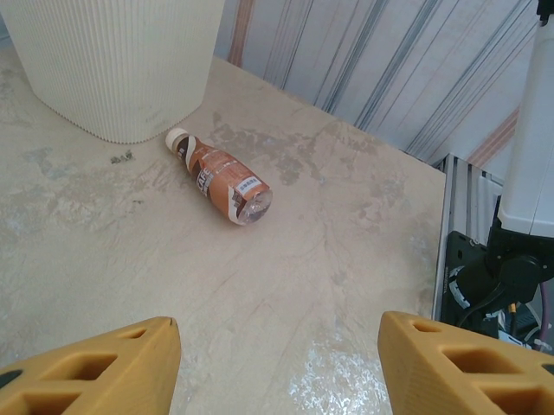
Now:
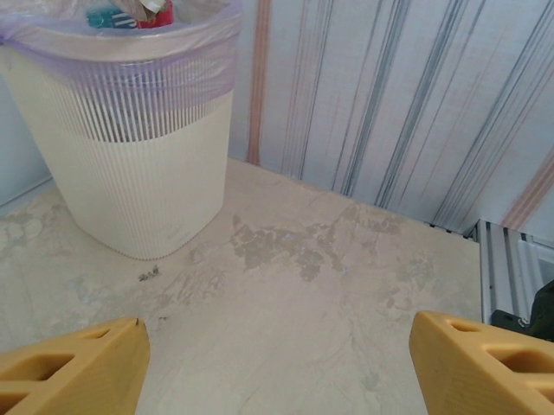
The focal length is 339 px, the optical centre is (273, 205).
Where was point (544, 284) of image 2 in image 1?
[493, 215]
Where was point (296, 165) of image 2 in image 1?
[280, 75]
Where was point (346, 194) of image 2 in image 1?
[327, 111]
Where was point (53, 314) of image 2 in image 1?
[12, 184]
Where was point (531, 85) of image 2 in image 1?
[536, 16]
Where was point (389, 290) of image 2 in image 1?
[362, 203]
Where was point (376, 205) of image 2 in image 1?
[356, 126]
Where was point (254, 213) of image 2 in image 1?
[235, 114]
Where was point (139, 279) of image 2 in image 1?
[111, 161]
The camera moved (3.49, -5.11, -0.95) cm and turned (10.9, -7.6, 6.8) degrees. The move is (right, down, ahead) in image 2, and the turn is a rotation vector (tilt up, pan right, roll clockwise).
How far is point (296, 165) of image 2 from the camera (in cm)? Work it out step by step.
In image 1: (280, 75)
Lens distortion: small
Corrected for the turn = (280, 75) rotated by (-10.9, 7.6, -6.8) degrees = (313, 141)
Shift in y = 141 - 165 = -24 px
Pixels from centre = 141 - 205 = -64 px
Depth = (focal length * move down - pixels from centre * move ahead) / shift = (339 * (-5.11) - (-64) * (-0.95)) / (-24) = (-1732.29 - 60.8) / (-24) = -1793.09 / (-24) = 74.7 cm
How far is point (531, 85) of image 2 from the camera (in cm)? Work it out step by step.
In image 1: (536, 16)
Lens distortion: small
Corrected for the turn = (536, 16) rotated by (-10.9, 7.6, -6.8) degrees = (563, 46)
Shift in y = 46 - 85 = -39 px
Pixels from centre = 46 - 205 = -159 px
Depth = (focal length * move down - pixels from centre * move ahead) / shift = (339 * (-5.11) - (-159) * (-0.95)) / (-39) = (-1732.29 - 151.05) / (-39) = -1883.34 / (-39) = 48.3 cm
